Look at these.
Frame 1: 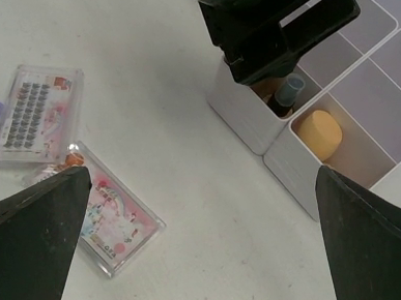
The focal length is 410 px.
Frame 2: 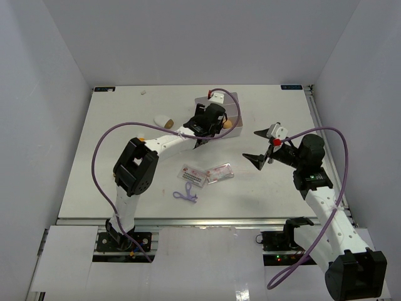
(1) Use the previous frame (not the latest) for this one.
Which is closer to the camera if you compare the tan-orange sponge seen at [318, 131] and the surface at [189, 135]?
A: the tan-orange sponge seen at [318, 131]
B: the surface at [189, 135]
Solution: A: the tan-orange sponge seen at [318, 131]
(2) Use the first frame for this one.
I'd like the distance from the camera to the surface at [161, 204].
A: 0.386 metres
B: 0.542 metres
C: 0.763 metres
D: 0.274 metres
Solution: A: 0.386 metres
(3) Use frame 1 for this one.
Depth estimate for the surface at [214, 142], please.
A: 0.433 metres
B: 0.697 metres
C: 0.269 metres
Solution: A: 0.433 metres
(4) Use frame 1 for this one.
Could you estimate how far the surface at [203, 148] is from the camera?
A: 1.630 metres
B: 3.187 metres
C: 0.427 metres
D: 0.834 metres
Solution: C: 0.427 metres
